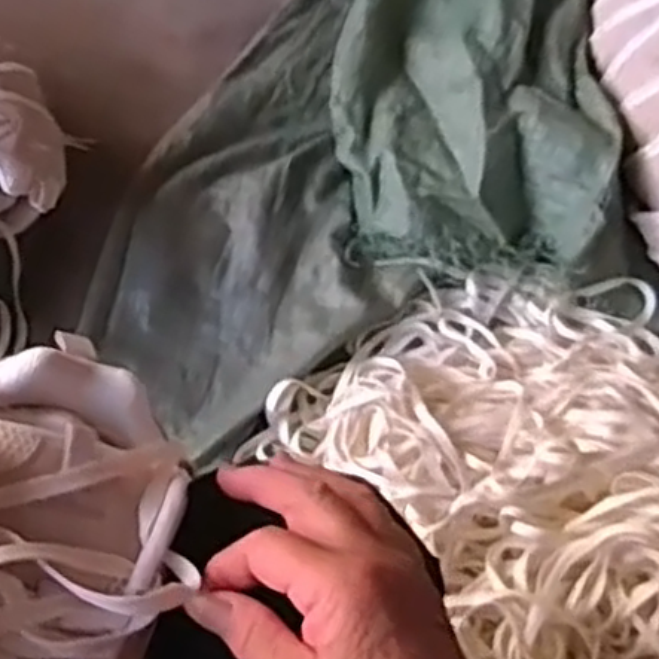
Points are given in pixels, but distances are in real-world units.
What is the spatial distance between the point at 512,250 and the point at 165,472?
604 millimetres

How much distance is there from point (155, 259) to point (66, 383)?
499 millimetres

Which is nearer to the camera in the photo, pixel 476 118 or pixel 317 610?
pixel 317 610

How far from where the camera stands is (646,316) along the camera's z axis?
94.3 cm

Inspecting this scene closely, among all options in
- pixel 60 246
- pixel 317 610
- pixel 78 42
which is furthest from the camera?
pixel 78 42

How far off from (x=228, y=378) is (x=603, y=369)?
1.017 feet

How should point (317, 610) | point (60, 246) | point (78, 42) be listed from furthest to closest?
1. point (78, 42)
2. point (60, 246)
3. point (317, 610)

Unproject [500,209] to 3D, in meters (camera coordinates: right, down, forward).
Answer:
(0.148, -0.106, 0.936)

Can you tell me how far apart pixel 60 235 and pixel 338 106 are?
0.924ft

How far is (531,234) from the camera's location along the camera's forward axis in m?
0.948

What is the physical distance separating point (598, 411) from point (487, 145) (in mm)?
247

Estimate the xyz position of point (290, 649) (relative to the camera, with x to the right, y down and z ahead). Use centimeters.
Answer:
(-1.4, 11.4, 35.8)

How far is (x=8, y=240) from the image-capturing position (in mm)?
857

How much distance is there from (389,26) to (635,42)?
21.7 cm

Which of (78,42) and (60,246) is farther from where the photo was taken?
(78,42)

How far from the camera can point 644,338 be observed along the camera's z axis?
3.036 ft

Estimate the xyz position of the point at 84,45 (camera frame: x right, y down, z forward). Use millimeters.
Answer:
(-249, -288, 1004)

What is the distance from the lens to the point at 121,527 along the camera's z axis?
15.29 inches

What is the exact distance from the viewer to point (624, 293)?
0.957m

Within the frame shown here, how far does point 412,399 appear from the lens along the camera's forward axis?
0.834 metres

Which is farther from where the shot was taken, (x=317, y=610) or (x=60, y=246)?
(x=60, y=246)

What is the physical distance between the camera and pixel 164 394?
874mm

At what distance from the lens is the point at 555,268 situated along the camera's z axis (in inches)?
37.13
